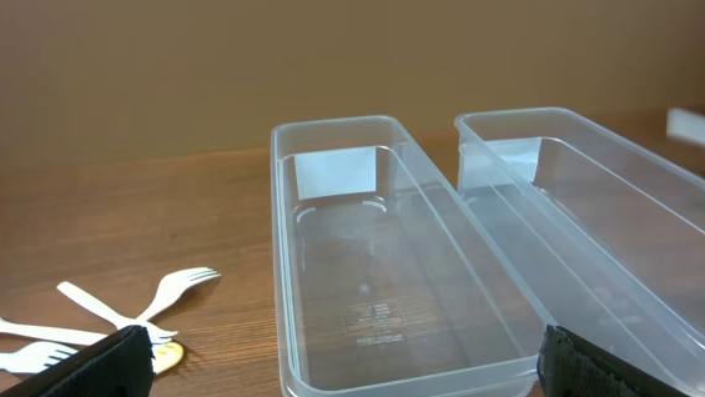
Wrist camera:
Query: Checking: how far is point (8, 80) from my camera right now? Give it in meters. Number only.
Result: 0.503
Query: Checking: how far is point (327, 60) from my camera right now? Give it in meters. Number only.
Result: 0.565
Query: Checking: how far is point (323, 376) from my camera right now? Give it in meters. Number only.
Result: 0.278
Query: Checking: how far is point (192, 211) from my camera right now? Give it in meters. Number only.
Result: 0.462
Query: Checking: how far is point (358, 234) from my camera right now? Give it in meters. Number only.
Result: 0.415
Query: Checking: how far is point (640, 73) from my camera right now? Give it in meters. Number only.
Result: 0.667
